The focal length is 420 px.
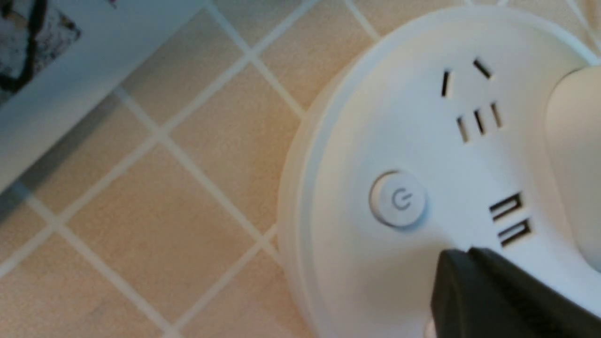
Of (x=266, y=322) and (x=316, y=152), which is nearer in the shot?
(x=316, y=152)

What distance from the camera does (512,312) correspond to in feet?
0.302

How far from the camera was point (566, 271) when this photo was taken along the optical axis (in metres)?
0.135

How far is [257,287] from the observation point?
140 millimetres

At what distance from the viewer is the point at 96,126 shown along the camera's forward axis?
0.126m

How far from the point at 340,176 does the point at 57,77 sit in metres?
0.085

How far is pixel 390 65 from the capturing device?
0.121 metres

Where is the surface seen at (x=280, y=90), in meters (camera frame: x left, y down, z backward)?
(0.006, -0.027, -0.141)

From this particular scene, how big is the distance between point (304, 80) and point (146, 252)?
0.074 meters

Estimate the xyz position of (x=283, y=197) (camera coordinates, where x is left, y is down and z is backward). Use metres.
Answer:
(0.005, 0.008, -0.134)

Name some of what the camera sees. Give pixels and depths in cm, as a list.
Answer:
- round power button (398, 199): 11.8 cm

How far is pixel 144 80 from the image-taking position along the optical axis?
5.08 inches

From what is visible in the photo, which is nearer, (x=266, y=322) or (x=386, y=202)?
(x=386, y=202)

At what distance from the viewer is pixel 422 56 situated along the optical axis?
0.122m

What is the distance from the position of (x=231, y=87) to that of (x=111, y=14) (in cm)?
4.0

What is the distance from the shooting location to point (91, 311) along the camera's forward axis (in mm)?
126

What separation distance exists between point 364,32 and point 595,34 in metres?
0.104

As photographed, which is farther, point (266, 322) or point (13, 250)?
point (266, 322)
